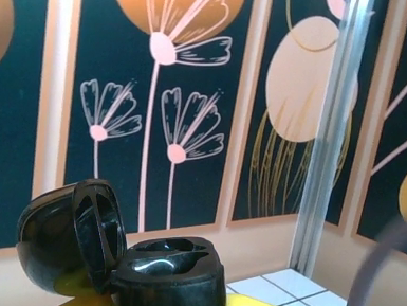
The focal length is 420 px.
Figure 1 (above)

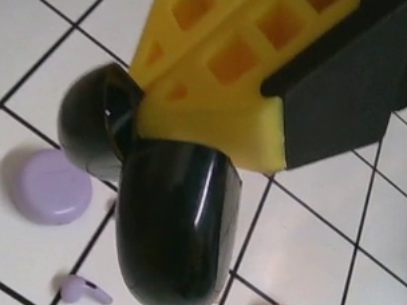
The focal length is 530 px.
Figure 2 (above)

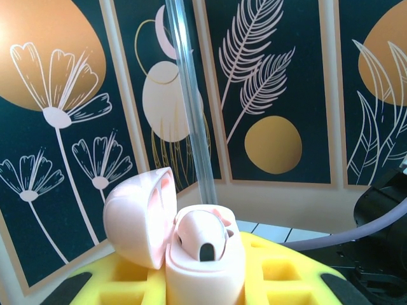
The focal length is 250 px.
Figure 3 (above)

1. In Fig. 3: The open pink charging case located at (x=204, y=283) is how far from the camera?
About 58 millimetres.
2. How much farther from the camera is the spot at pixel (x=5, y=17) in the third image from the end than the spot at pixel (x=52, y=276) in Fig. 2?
172 millimetres.
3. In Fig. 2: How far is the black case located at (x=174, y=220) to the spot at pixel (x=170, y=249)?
About 6 millimetres.
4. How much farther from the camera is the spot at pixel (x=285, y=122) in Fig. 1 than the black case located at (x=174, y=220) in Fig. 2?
760 millimetres.
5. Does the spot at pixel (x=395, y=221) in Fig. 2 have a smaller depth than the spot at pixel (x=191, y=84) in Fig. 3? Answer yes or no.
Yes.
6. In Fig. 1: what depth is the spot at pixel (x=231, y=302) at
About 84 millimetres.
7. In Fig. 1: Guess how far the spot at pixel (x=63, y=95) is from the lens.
About 550 millimetres.
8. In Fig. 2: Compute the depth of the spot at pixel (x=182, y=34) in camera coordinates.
About 127 millimetres.
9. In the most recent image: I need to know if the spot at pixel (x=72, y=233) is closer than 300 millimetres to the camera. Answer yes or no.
No.
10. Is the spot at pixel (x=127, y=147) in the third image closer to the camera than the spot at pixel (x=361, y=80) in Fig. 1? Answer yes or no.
Yes.
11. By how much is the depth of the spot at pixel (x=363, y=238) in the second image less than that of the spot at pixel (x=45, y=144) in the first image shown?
73 millimetres.
